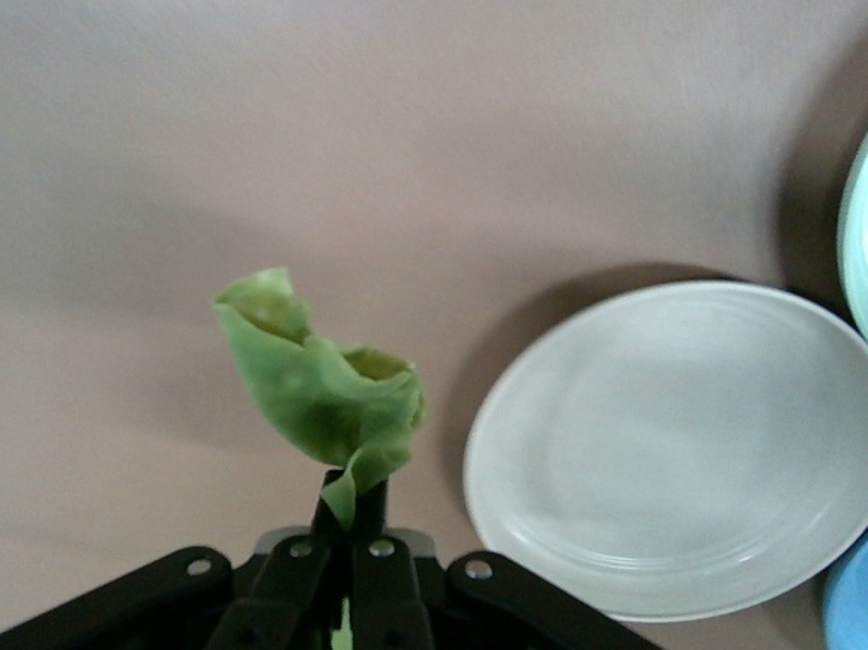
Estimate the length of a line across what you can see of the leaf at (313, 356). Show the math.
Real size ≈ 5.8 cm
Edges: (254, 273), (394, 470)
Apparent size = √((394 - 254)² + (470 - 273)²) = 242 px
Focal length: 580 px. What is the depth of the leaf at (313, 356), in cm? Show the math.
Distance from the camera = focal length × real size / apparent size = 580 × 5.8 / 242 = 13.9 cm
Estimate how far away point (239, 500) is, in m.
0.336
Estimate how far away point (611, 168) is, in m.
0.252
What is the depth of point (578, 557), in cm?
32.0
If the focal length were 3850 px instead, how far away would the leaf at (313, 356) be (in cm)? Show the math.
Distance from the camera = focal length × real size / apparent size = 3850 × 5.8 / 242 = 92.3 cm
